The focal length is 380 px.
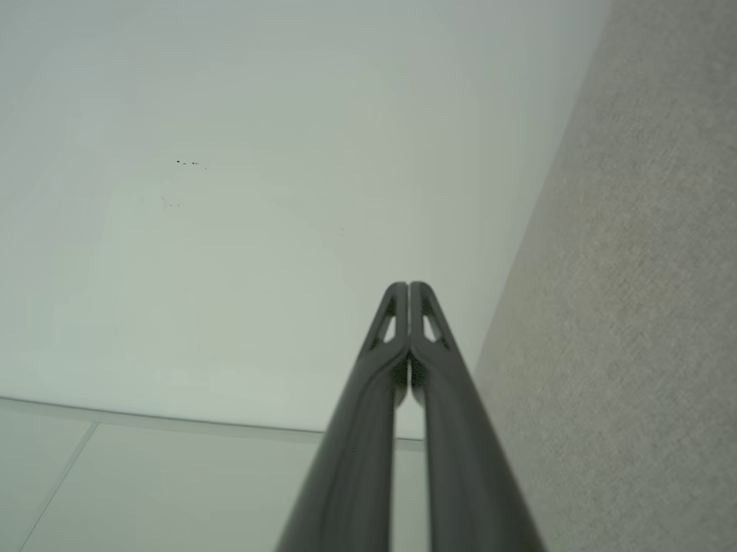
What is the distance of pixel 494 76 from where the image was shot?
0.493 meters

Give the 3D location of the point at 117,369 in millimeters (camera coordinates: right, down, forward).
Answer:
(-582, 219, 927)

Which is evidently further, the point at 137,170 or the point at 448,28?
the point at 137,170

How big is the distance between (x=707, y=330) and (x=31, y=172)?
916mm

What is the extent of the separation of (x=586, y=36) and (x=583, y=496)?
52.0 centimetres

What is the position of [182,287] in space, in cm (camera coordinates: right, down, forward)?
(-36.7, 2.2, 78.5)

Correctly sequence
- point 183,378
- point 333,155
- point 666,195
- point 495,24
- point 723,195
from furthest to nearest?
point 183,378, point 333,155, point 495,24, point 666,195, point 723,195

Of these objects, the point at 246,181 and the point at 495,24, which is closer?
the point at 495,24

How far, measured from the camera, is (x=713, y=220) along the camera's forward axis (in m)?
0.155

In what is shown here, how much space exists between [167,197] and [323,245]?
27.5cm

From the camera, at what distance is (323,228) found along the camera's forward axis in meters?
0.671

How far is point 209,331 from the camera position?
848 millimetres

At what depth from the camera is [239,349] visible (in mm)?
872

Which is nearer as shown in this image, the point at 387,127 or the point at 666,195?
the point at 666,195

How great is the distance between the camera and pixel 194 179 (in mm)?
651

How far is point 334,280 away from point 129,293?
426 mm

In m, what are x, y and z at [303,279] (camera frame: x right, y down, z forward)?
(-0.123, 0.006, 0.743)

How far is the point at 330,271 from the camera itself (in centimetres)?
72.4

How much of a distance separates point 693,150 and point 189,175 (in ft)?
2.191

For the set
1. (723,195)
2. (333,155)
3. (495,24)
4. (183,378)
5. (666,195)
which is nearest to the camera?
(723,195)

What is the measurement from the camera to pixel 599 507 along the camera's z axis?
214 millimetres

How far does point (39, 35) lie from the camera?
542 millimetres

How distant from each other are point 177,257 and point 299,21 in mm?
474
